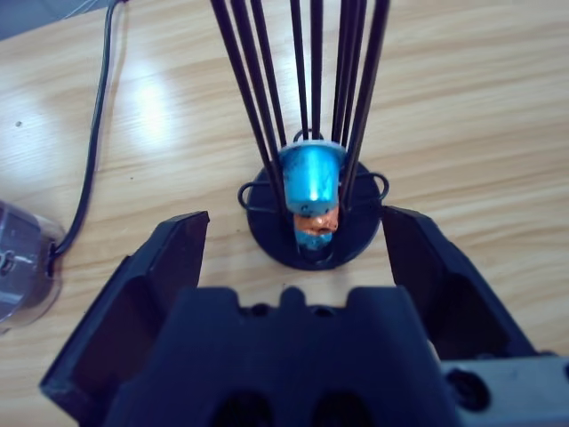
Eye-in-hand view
Prompt: Calculate the distance from the teal capsule near (311, 173) to the point at (324, 320). (Unit: inches) Number only.
Response: 2.9

Prompt: The teal capsule near (311, 173) vs the point at (324, 320): is the first one nearer the camera? True or false?
Response: False.

Prompt: Say the depth of the point at (454, 60). (Unit: inches) Number only.
Response: 10.4

Prompt: How much distance lies between the point at (449, 220) and the point at (547, 48), point to point? (Unit: inches) Number only.
Response: 9.3

Prompt: The point at (449, 220) is less than 20 inches from camera, true? True or false?
Response: True.

